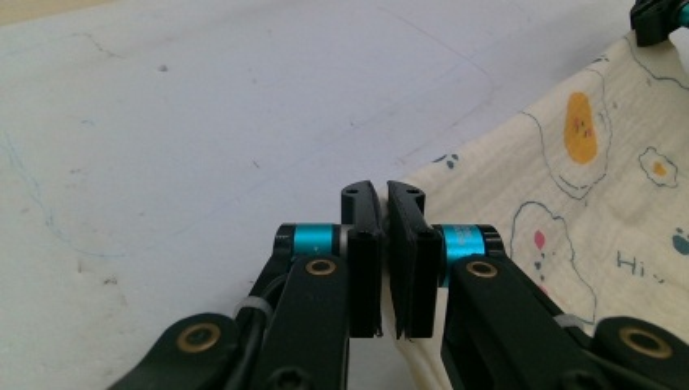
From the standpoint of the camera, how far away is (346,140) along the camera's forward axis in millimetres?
212

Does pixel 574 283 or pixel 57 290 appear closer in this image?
pixel 57 290

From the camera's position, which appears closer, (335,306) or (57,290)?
(335,306)

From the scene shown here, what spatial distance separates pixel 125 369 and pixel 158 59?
0.191 meters

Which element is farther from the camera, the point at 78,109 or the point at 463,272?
the point at 78,109

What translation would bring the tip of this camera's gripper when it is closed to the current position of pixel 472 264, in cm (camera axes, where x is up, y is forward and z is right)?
(-0.7, -4.1, 1.6)

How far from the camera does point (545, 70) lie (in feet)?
0.950

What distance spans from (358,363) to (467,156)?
0.097 meters

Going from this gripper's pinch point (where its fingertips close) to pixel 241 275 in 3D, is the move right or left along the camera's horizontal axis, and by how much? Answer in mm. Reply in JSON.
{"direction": "left", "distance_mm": 55}

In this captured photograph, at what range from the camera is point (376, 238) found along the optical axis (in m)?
0.078

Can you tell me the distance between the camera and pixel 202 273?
0.501 ft

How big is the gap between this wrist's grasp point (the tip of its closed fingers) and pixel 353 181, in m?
0.082

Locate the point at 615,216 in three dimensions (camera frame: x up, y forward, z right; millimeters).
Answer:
(-13, 203, 157)

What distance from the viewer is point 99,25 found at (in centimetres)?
24.6

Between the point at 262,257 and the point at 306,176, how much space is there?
0.052 metres

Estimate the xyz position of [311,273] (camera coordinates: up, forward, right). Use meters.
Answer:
(-0.015, 0.069, -0.007)

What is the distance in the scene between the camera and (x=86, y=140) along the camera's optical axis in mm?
186

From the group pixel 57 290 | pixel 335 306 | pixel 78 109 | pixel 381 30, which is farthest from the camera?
pixel 381 30

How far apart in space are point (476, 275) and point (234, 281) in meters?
0.114

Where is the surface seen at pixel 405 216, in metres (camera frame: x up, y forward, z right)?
(-0.005, 0.087, 0.015)

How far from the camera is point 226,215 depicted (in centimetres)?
17.1

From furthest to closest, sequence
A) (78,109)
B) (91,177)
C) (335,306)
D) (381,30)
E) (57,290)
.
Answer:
(381,30) > (78,109) > (91,177) > (57,290) > (335,306)

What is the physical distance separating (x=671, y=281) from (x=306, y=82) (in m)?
0.240

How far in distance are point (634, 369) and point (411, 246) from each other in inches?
1.60

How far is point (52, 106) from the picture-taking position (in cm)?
19.7

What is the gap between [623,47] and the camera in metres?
0.230

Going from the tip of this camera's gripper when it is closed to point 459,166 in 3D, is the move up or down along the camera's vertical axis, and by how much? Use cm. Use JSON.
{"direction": "up", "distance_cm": 2.0}
